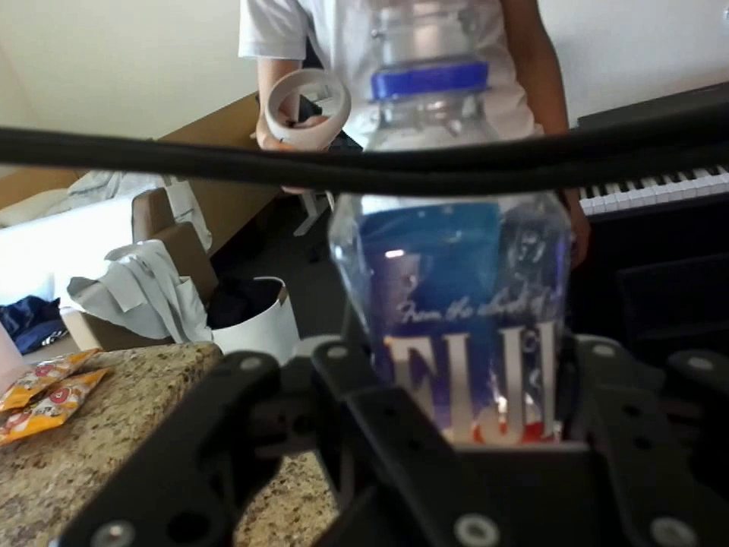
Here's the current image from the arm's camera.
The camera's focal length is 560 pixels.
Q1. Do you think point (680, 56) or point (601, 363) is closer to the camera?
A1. point (601, 363)

